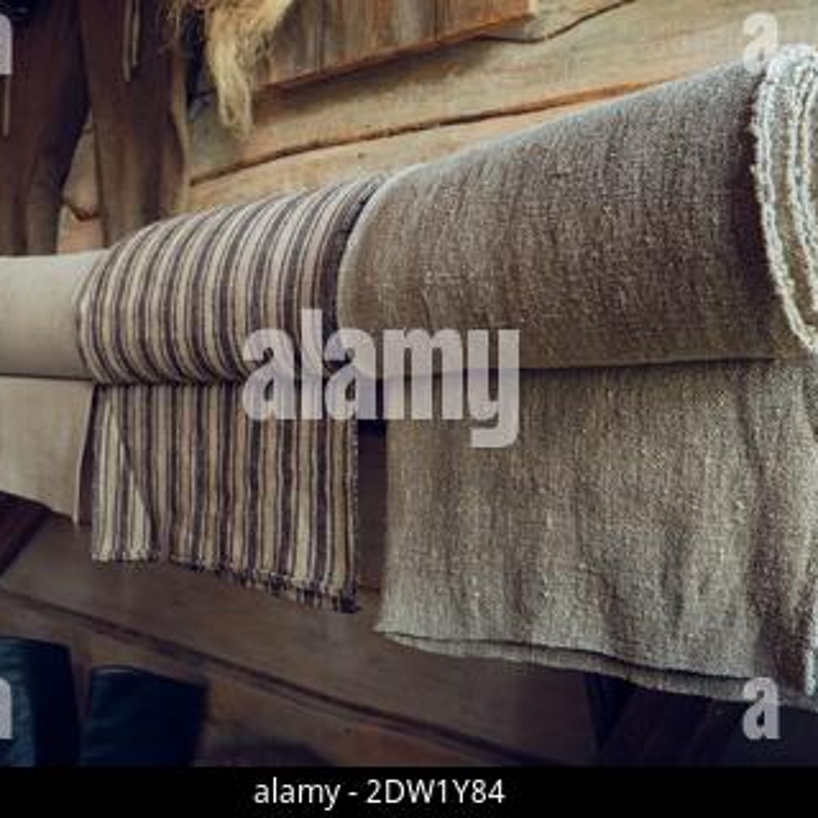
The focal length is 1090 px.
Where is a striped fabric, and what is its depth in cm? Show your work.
Location: (198, 389)
Edge pixels: (213, 216), (233, 578)
Apparent span = sqrt((233 - 213)^2 + (578 - 216)^2) = 363 px
Actual span: about 38.8 cm
Distance from the camera = focal length * actual span / apparent span = 1090 * 38.8 / 363 = 116.5 cm
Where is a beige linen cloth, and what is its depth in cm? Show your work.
Location: (640, 377)
Edge pixels: (548, 663), (737, 65)
Apparent span = sqrt((737 - 548)^2 + (663 - 65)^2) = 627 px
Actual span: about 49.2 cm
Distance from the camera = focal length * actual span / apparent span = 1090 * 49.2 / 627 = 85.5 cm
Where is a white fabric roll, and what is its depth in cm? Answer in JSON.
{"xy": [19, 315], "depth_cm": 140.2}
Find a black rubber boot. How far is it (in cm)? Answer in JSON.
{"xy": [8, 701], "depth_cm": 175.8}
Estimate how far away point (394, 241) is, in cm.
96.7
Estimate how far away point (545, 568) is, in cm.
92.5
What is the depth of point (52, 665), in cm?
185.5
